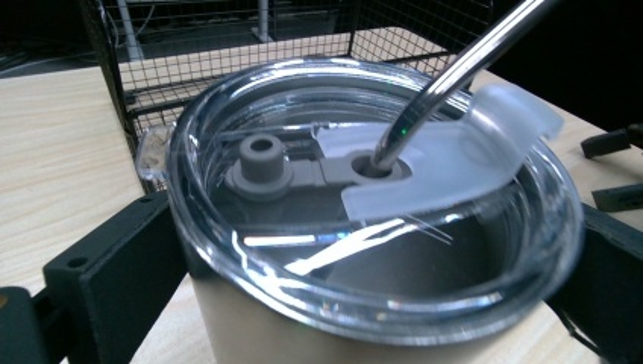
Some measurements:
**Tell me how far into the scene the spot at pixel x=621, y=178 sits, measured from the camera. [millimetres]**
364 mm

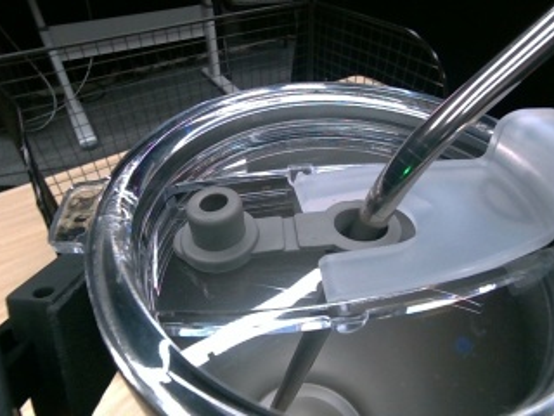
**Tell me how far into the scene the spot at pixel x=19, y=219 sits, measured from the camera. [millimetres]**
403 mm

